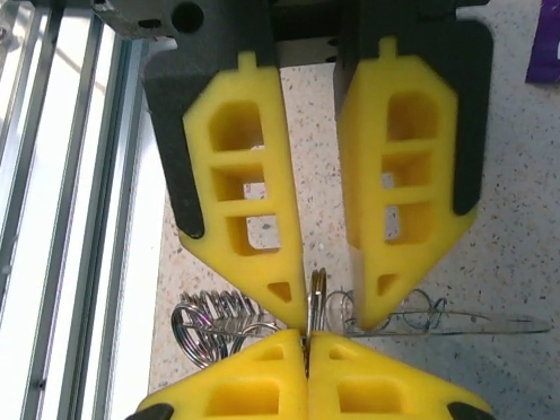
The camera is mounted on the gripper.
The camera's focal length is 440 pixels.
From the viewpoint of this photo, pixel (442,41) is 8.3 centimetres away.
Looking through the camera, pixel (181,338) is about 25.2 centimetres away.
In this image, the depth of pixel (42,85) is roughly 29.9 centimetres.
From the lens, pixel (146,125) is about 29.8 centimetres away.
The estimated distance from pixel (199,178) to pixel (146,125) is 22.4 centimetres.
